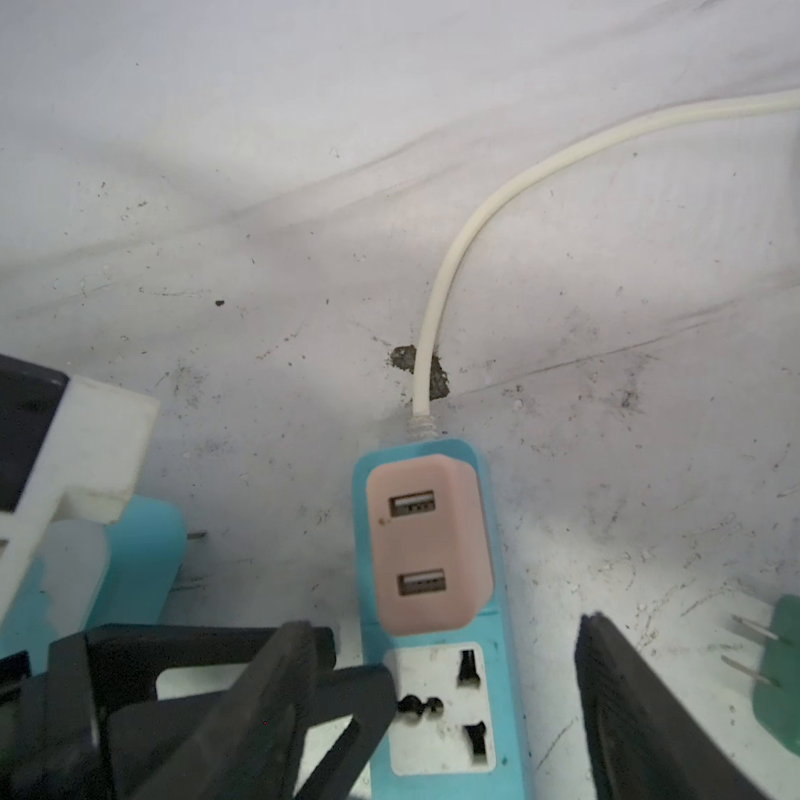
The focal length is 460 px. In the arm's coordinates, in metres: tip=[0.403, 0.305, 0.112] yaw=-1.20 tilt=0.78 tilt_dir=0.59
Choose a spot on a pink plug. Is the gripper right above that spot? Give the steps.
Pink plug: pixel (428, 544)
Spot straight below the gripper: (469, 606)
Error right in the picture ≈ -0.013 m
Error up in the picture ≈ 0.017 m
Picture right, in the arm's axes = (cos(yaw), sin(yaw)) = (cos(-1.20), sin(-1.20)) = (0.362, -0.932)
Picture up, in the arm's axes = (-sin(yaw), cos(yaw)) = (0.932, 0.362)
Move = error right × picture right + error up × picture up = -0.013 × (0.362, -0.932) + 0.017 × (0.932, 0.362) = (0.011, 0.018) m
Target = tip + move = (0.403, 0.305) + (0.011, 0.018) = (0.414, 0.323) m
Length of the move = √(0.011² + 0.018²) = 0.021 m
Lined up (within 0.02 m)? 0.021 ≥ 0.02, so no
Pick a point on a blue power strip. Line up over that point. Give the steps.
Blue power strip: pixel (442, 706)
Spot straight below the gripper: (469, 606)
Error right in the picture ≈ -0.012 m
Error up in the picture ≈ -0.030 m
Picture right, in the arm's axes = (cos(yaw), sin(yaw)) = (cos(-1.20), sin(-1.20)) = (0.362, -0.932)
Picture up, in the arm's axes = (-sin(yaw), cos(yaw)) = (0.932, 0.362)
Move = error right × picture right + error up × picture up = -0.012 × (0.362, -0.932) + (-0.030) × (0.932, 0.362) = (-0.032, 0.000) m
Target = tip + move = (0.403, 0.305) + (-0.032, 0.000) = (0.371, 0.305) m
Length of the move = √((-0.032)² + 0.000²) = 0.032 m
Lined up before moving (within 0.02 m)? 0.032 ≥ 0.02, so no
